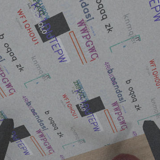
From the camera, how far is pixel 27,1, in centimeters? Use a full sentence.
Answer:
Measured from the camera, pixel 27,1 is 11.9 cm away.
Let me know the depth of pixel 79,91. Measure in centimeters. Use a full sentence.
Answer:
Pixel 79,91 appears at a camera distance of 14.8 cm.
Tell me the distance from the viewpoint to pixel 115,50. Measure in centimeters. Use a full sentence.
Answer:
The camera is separated from pixel 115,50 by 13.6 cm.
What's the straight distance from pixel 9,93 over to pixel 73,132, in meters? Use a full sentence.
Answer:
Between pixel 9,93 and pixel 73,132, the distance is 0.063 m.
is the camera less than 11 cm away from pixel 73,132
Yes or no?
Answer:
no
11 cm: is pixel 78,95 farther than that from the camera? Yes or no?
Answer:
yes
